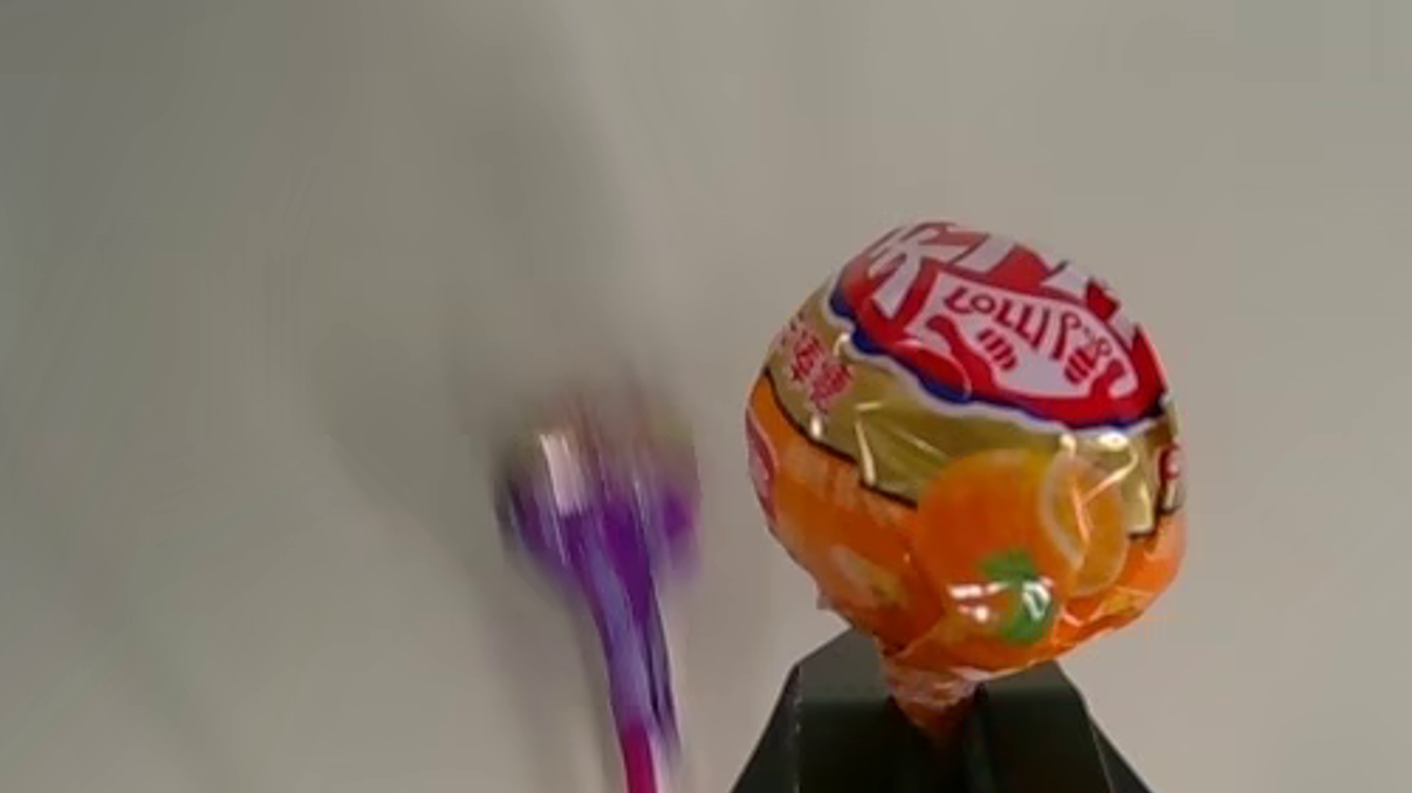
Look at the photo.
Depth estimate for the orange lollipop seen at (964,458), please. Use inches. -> Approximately 2.6 in.
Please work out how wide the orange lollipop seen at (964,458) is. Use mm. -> Approximately 28 mm.
